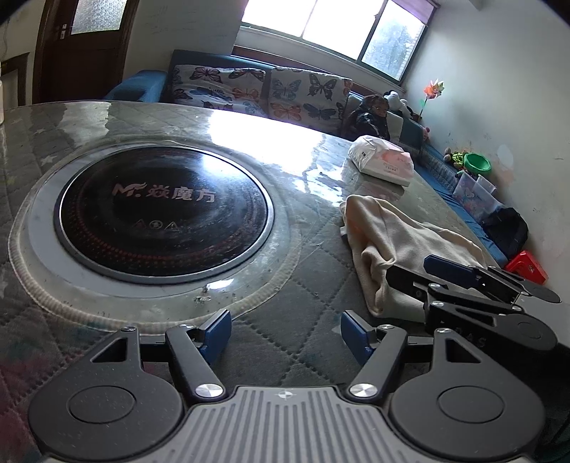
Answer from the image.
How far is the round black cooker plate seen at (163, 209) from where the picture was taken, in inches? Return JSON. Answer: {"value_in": 9.2}
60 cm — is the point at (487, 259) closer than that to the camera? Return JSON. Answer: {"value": true}
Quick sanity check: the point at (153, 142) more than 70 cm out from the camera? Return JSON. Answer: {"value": false}
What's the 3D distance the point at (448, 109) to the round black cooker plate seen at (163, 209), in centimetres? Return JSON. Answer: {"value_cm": 285.5}
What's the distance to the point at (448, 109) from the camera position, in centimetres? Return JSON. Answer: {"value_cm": 200.9}
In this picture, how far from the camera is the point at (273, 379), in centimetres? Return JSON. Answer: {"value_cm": 15.0}
